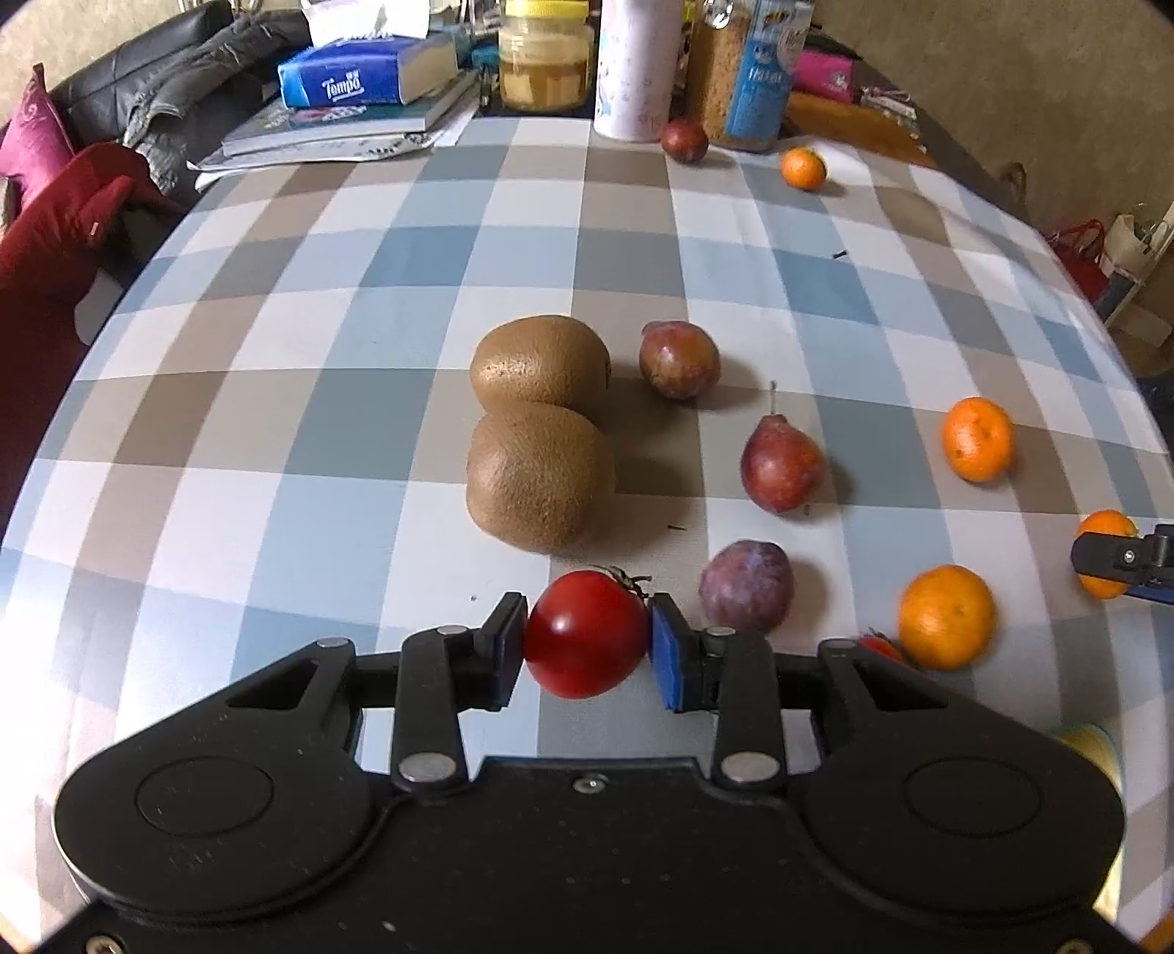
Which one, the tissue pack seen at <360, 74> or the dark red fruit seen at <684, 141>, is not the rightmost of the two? the tissue pack
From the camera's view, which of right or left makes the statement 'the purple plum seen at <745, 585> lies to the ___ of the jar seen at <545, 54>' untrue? left
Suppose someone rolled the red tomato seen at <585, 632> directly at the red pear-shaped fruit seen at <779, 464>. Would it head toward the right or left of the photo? right
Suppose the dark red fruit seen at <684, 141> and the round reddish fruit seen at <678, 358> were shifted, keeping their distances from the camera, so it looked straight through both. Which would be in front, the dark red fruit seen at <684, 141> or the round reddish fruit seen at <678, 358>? the round reddish fruit
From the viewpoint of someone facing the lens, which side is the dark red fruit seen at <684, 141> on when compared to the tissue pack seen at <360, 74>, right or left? left
